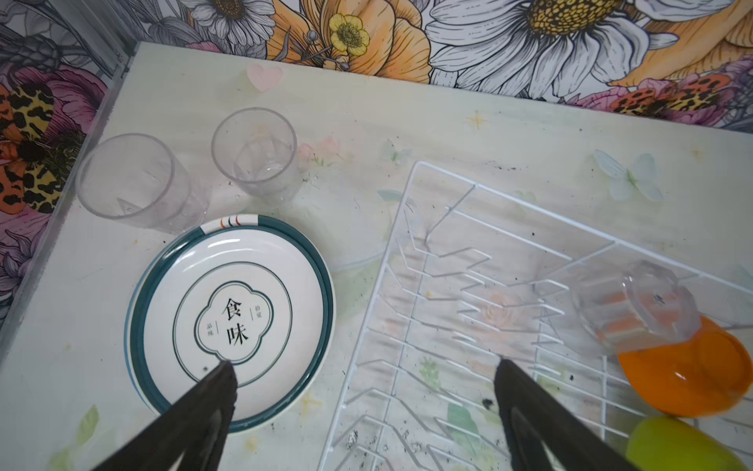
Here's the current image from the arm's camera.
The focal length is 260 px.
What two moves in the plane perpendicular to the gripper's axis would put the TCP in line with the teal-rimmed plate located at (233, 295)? 140 mm left and 101 mm down
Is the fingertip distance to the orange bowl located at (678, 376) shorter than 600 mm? Yes
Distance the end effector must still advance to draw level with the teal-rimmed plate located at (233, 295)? 164 mm
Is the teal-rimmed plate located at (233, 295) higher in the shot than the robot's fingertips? Yes
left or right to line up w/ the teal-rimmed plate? Left
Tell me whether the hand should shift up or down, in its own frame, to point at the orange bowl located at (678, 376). Down
